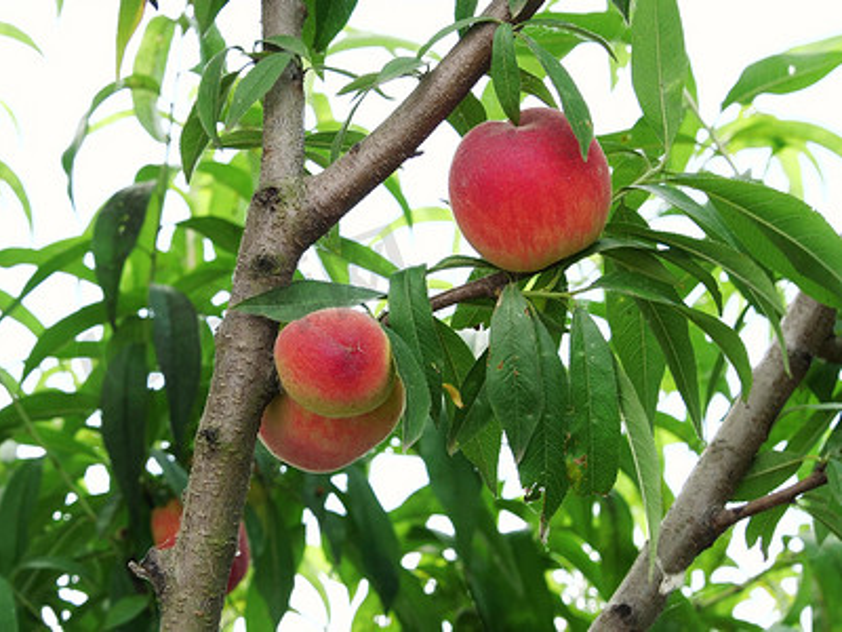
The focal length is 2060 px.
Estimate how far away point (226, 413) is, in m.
0.972
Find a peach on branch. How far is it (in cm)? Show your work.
Location: (335, 361)
Edges: (274, 346), (392, 378)
Span in the image = √((392 - 274)² + (378 - 346)²) = 122 px
Real span ≈ 5.6 cm
Distance from the camera = focal length · real span / span in the image = 2060 · 5.6 / 122 = 94.6 cm
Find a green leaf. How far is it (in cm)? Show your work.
Location: (548, 432)
Edges: (542, 321), (544, 538)
Span in the image = √((544 - 542)² + (538 - 321)²) = 217 px
Real span ≈ 9.7 cm
Distance from the camera = focal length · real span / span in the image = 2060 · 9.7 / 217 = 92.1 cm
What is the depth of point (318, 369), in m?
0.927
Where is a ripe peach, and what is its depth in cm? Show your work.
Location: (529, 190)
Edges: (451, 165), (607, 215)
Span in the image = √((607 - 451)² + (215 - 165)²) = 164 px
Real span ≈ 7.5 cm
Distance from the camera = focal length · real span / span in the image = 2060 · 7.5 / 164 = 94.2 cm
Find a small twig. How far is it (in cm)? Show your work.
Location: (468, 291)
Edges: (382, 321), (516, 277)
Span in the image = √((516 - 382)² + (321 - 277)²) = 141 px
Real span ≈ 6.7 cm
Distance from the camera = focal length · real span / span in the image = 2060 · 6.7 / 141 = 97.9 cm
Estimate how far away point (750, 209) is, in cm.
95.7
